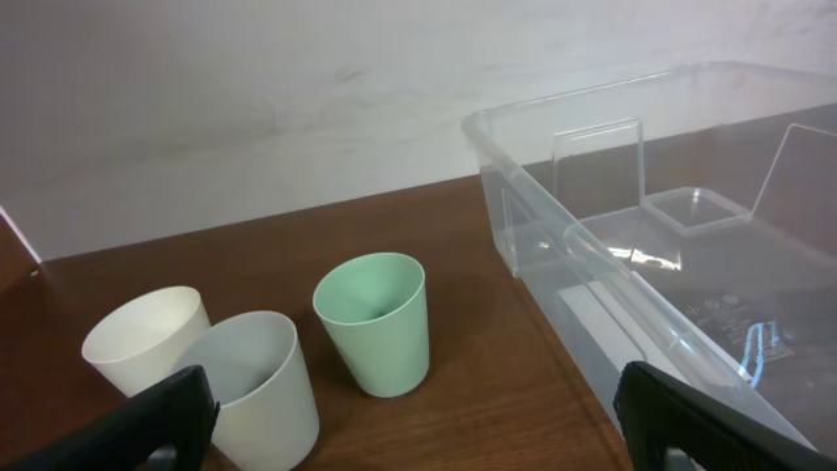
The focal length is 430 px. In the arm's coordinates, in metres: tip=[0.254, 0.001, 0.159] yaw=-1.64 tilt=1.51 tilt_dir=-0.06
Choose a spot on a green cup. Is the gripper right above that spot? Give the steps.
Green cup: pixel (370, 302)
Spot straight below the gripper: below the image
Error right in the image ~ -0.061 m
Error up in the image ~ 0.202 m
Image right, in the arm's axes = (cos(yaw), sin(yaw)) = (cos(-1.64), sin(-1.64)) = (-0.069, -0.998)
Image up, in the arm's axes = (-sin(yaw), cos(yaw)) = (0.998, -0.069)
Move = error right * image right + error up * image up = -0.061 * (-0.069, -0.998) + 0.202 * (0.998, -0.069) = (0.206, 0.047) m
Target = tip + move = (0.254, 0.001) + (0.206, 0.047) = (0.460, 0.048) m
Length of the move = sqrt(0.206**2 + 0.047**2) = 0.211 m
Lined up (within 0.02 m)? 0.211 >= 0.02, so no
